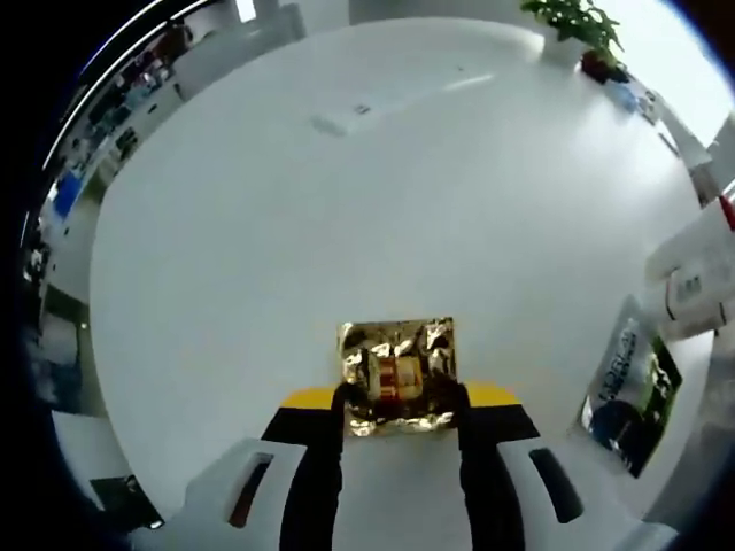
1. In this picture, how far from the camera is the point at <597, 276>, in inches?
It's roughly 5.5 inches from the lens.
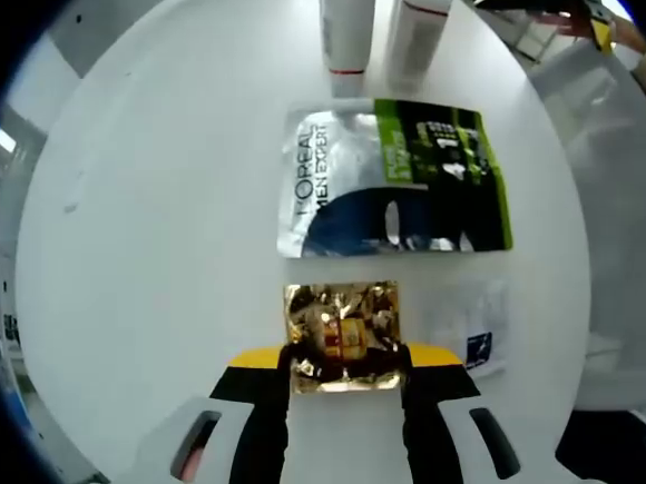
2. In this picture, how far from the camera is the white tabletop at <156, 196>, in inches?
It's roughly 5.9 inches from the lens.
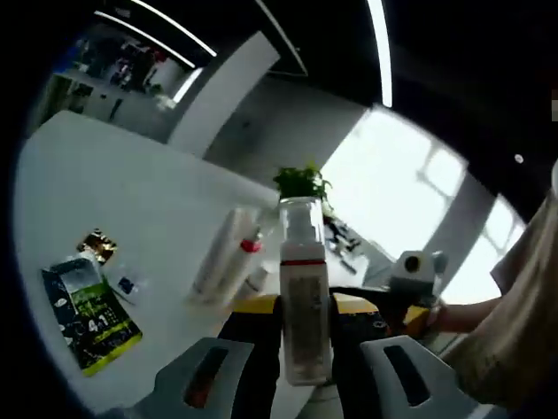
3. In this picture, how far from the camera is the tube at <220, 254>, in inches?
It's roughly 9.3 inches from the lens.
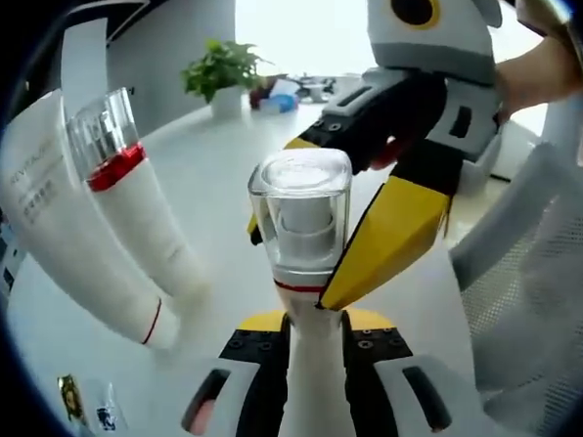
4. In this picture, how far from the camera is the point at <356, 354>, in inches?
It's roughly 2.6 inches from the lens.
